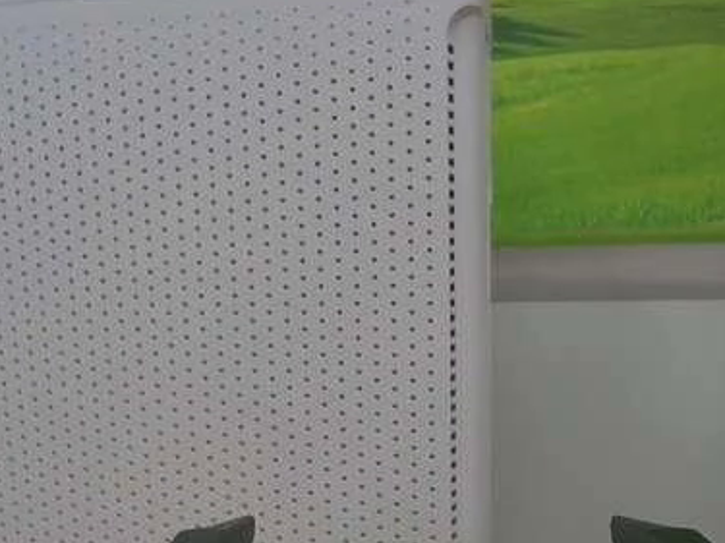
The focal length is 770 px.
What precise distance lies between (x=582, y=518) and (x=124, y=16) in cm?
94.8

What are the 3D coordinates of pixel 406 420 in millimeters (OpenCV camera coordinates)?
(41, 138, 695)

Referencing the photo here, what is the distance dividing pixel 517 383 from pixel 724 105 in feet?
1.654

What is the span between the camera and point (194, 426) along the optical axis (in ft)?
2.419

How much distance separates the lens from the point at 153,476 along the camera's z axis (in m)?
0.749

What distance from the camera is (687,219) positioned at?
111.8 centimetres

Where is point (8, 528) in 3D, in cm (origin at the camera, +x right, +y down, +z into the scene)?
(-37.1, 26.9, 78.8)

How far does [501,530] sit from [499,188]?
0.539 meters

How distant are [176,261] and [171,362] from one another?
97 mm

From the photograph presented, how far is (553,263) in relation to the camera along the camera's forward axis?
1162 millimetres

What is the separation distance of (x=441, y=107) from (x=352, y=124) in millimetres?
80

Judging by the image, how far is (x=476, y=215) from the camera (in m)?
0.684

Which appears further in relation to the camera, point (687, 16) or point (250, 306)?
point (687, 16)

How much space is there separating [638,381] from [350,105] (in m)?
0.697

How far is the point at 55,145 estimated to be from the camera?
75.4 cm

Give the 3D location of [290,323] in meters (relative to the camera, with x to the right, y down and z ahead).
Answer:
(-0.066, 0.050, 0.713)

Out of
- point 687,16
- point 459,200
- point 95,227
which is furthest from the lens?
point 687,16

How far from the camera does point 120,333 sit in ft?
2.458

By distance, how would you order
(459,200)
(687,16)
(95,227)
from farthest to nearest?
(687,16) → (95,227) → (459,200)

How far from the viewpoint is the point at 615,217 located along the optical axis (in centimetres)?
114.0

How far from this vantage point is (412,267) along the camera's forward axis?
689 mm

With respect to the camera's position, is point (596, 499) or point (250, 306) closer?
point (250, 306)

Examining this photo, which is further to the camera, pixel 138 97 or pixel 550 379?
pixel 550 379
